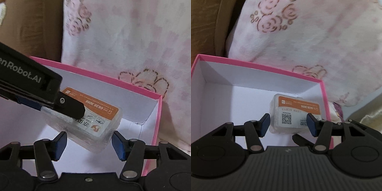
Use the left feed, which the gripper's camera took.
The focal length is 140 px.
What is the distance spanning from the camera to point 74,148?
0.867 ft

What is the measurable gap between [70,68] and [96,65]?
0.160 feet

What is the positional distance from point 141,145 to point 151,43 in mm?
162

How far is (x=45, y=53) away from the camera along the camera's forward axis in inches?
11.62

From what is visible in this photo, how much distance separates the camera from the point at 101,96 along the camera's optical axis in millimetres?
281

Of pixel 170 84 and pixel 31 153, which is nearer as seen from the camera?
pixel 31 153

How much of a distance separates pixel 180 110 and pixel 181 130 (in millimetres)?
49

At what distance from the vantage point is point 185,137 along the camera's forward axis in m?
0.241

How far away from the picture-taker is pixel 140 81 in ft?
0.762

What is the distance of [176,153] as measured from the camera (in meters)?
0.073

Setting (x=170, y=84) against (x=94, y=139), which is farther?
(x=170, y=84)

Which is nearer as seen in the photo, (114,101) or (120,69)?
(120,69)

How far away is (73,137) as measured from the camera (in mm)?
143

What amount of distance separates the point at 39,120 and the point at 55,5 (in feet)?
0.862

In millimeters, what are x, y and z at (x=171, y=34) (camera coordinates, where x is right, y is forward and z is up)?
(111, 168, 90)

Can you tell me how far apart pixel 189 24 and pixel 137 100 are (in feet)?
0.531

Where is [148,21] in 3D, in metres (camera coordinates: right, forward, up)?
(0.078, 0.172, 0.109)

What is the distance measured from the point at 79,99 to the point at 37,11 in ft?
0.734

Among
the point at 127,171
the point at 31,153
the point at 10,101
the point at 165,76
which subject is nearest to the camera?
the point at 127,171

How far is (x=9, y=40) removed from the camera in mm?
276

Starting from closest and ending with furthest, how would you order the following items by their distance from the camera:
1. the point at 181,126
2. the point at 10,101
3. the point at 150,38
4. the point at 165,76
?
the point at 150,38, the point at 165,76, the point at 181,126, the point at 10,101

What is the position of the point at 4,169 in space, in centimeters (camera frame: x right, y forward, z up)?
(-4.4, 5.0, -3.6)

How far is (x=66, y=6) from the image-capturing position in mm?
225
